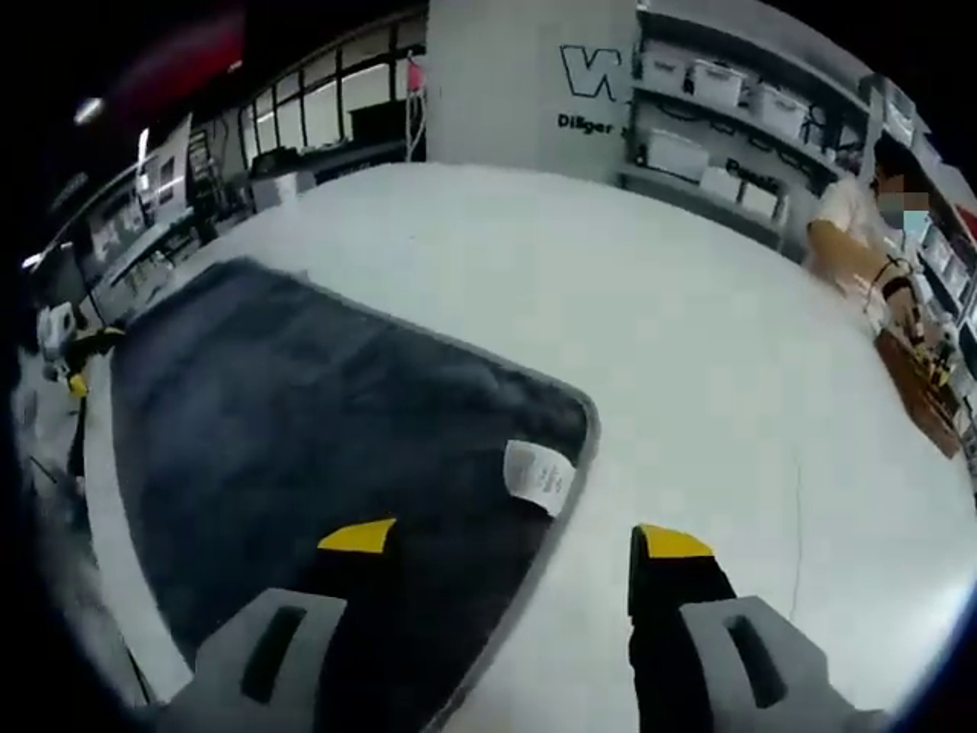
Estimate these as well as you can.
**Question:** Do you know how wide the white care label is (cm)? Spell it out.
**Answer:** four centimetres

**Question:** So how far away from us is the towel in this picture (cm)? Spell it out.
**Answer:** eighteen centimetres

